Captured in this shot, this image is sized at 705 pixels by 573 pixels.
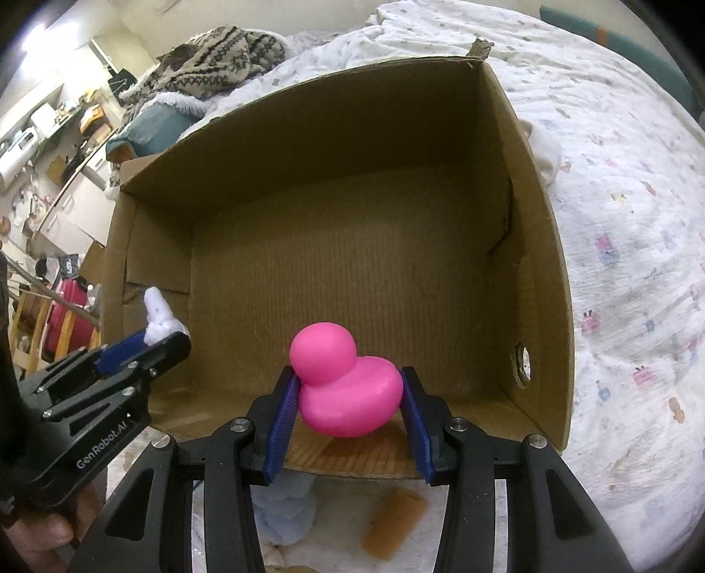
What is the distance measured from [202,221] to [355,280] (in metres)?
0.18

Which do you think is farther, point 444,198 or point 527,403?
point 444,198

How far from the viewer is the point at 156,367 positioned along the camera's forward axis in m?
0.12

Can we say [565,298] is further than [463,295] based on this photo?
No

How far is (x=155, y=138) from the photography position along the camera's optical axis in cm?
36.8

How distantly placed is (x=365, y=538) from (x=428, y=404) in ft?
0.42

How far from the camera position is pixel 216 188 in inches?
7.74

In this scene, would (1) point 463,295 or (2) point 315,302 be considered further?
(2) point 315,302

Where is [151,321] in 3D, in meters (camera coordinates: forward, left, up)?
(0.147, 0.134, -0.011)

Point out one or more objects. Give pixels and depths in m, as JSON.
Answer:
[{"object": "pink rubber duck", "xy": [346, 384], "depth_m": 0.097}]

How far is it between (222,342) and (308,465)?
0.17 meters

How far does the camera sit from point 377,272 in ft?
0.62

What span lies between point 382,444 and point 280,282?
0.488ft

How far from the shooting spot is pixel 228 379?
21.7 centimetres

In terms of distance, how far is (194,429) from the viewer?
120 millimetres

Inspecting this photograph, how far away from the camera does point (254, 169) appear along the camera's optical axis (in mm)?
180

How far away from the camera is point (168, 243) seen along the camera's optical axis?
0.708ft

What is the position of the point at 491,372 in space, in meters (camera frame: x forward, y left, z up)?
(0.157, -0.093, -0.044)
